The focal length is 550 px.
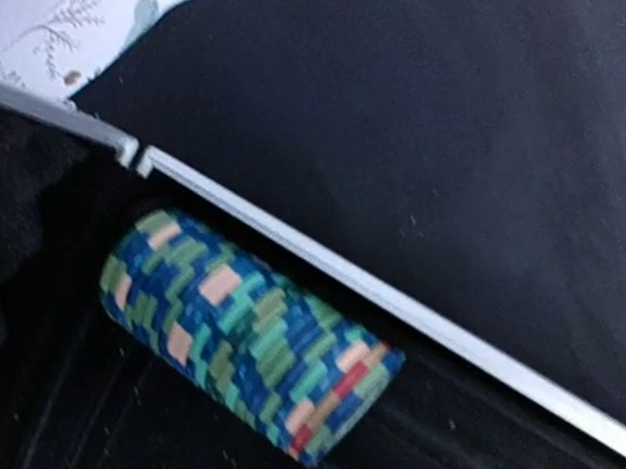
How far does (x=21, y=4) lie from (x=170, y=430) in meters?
0.209

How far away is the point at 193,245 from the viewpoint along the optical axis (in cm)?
14.7

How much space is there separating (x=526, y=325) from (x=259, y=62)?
0.126m

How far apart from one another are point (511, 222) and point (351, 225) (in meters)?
0.050

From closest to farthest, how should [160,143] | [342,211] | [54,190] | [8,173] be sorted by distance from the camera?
[8,173]
[54,190]
[342,211]
[160,143]

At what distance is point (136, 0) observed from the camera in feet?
0.691

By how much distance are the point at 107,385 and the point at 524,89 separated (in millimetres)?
168

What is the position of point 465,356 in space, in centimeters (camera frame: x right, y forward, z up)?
(3.7, 13.0, -3.0)

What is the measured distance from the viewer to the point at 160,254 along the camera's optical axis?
0.145 m

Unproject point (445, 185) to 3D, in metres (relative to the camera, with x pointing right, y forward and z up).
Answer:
(0.041, 0.167, 0.015)

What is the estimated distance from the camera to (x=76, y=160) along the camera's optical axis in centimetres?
15.4

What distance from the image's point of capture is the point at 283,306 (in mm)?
138

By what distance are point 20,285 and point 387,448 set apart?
12.3 centimetres

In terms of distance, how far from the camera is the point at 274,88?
0.613ft

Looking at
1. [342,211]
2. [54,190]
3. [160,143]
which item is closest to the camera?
[54,190]

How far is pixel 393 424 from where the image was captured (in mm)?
155

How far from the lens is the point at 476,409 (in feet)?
0.482

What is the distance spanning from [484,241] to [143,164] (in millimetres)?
106

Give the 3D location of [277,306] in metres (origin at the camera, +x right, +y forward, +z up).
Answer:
(-0.009, 0.138, -0.018)

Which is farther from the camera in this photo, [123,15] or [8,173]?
[123,15]

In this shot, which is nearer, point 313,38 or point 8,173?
point 8,173

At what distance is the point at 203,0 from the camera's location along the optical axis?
0.655ft

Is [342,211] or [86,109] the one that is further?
[86,109]
